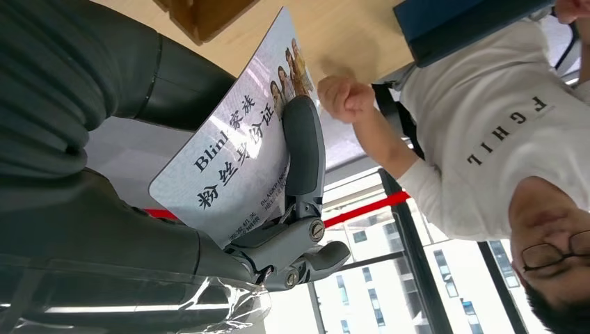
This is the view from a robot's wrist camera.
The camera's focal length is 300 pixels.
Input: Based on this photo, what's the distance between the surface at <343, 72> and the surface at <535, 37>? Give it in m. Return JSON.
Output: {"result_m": 0.455}
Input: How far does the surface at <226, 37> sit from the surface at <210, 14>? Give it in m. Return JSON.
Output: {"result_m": 0.194}
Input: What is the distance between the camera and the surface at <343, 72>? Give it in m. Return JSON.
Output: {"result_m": 0.576}
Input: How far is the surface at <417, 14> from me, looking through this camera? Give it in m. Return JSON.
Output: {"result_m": 0.431}
